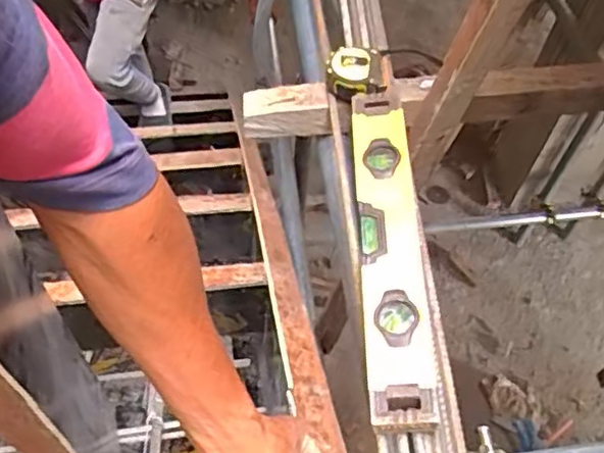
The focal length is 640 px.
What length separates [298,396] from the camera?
0.792m

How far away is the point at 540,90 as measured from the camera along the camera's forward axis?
83.8 centimetres

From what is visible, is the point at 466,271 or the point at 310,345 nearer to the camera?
the point at 310,345

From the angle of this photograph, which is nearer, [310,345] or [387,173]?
[387,173]

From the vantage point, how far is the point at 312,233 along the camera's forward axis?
8.223 ft

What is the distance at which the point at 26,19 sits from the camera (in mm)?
295

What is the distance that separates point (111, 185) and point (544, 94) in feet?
2.149

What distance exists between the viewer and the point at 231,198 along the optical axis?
1.425m

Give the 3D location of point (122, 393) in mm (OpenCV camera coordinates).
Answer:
(-381, 355, 1352)

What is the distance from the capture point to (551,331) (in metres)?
2.453

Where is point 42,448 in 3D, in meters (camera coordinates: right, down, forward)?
(-0.271, 0.231, 0.663)

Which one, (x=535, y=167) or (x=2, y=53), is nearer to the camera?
(x=2, y=53)

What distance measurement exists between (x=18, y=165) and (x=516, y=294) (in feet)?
7.803

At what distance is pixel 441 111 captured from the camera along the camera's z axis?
2.547ft

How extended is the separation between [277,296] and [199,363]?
22.57 inches

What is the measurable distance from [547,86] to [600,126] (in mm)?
1690

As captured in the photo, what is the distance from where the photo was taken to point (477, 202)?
272.3 centimetres

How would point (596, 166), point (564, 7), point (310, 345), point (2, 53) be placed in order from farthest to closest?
point (596, 166) → point (564, 7) → point (310, 345) → point (2, 53)

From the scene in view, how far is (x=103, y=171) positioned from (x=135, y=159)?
2.2 cm

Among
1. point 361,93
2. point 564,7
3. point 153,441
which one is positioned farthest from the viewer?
point 564,7

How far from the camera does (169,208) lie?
41.0 centimetres

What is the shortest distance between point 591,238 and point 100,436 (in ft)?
7.197

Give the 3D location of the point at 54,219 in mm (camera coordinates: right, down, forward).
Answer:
(-153, -4, 394)
